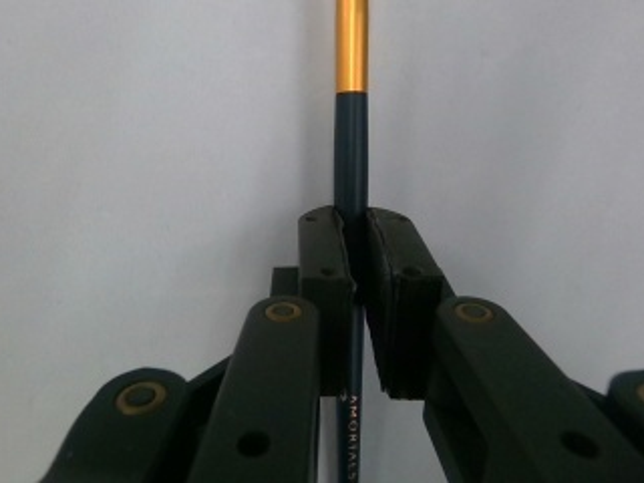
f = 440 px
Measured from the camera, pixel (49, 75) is 4.0 inches away.
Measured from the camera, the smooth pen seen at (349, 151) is 3.5 inches away.
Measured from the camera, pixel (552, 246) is 4.8 inches away.
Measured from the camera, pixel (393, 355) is 3.1 inches away.
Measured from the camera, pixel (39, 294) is 4.1 inches away.
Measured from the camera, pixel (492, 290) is 4.8 inches away.
